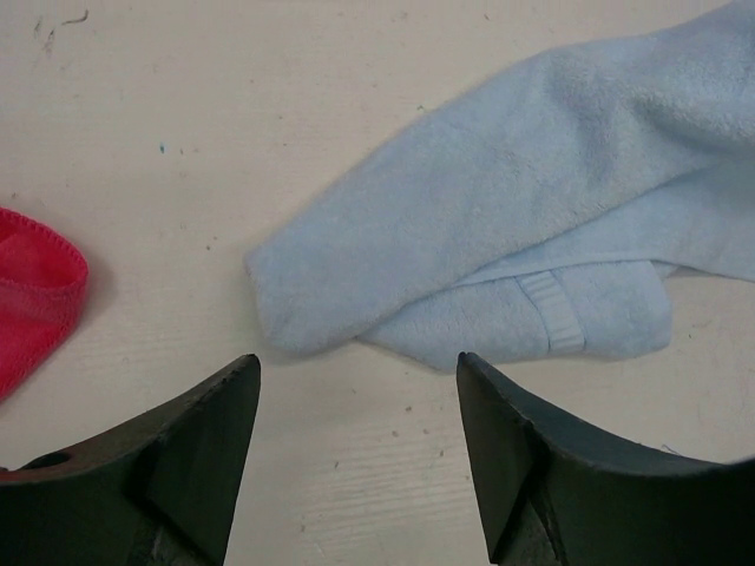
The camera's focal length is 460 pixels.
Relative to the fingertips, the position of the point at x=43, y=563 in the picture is lower.
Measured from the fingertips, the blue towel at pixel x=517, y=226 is 7.0 in away.
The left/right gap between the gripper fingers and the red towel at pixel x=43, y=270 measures 6.4 in to the left.
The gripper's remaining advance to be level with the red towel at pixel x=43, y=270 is 3.1 in.
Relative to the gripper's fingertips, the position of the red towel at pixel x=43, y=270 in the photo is higher.
